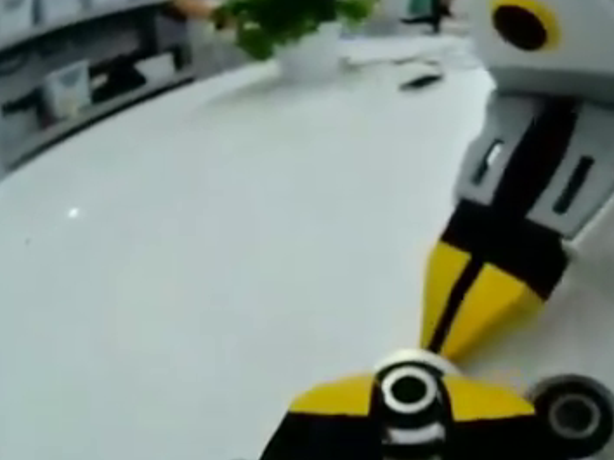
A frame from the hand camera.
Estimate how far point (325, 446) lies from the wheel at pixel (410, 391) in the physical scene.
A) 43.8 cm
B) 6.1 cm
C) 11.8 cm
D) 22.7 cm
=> B
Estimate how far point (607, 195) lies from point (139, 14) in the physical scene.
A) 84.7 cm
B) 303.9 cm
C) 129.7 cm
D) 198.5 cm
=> B
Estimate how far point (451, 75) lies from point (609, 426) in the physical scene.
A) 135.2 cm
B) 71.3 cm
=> B
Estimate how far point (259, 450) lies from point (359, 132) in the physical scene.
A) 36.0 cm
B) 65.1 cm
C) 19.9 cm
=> A
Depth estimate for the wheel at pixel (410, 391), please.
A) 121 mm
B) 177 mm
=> A
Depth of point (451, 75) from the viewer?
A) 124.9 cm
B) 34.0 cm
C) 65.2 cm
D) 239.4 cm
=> C
